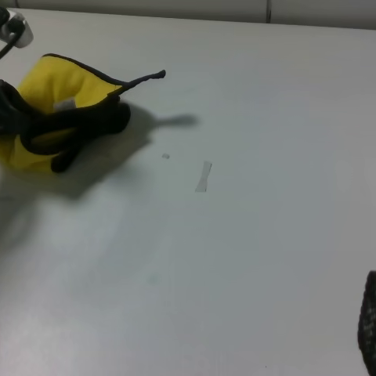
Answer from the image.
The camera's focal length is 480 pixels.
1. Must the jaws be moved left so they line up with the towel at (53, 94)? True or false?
True.
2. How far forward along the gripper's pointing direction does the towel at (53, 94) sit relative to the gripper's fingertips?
394 mm.
